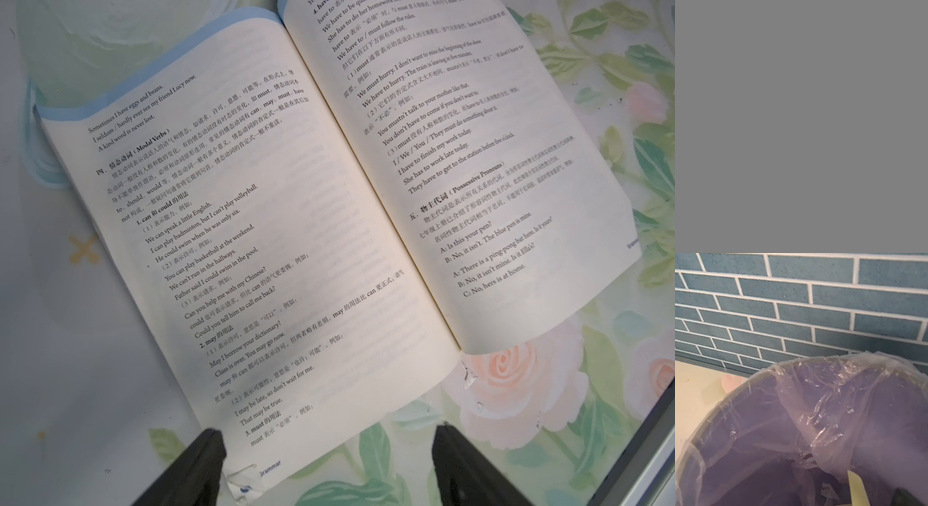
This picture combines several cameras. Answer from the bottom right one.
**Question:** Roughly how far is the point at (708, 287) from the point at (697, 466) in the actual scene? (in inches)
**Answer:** Around 12.9 in.

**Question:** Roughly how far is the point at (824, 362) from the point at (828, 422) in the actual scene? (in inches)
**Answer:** Around 2.8 in.

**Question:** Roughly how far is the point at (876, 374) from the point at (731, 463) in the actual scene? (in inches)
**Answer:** Around 6.3 in.

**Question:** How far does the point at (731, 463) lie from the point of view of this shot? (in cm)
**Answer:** It's 25.9 cm away.

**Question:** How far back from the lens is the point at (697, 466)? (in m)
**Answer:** It's roughly 0.214 m from the lens.

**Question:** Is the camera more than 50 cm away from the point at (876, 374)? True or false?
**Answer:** False

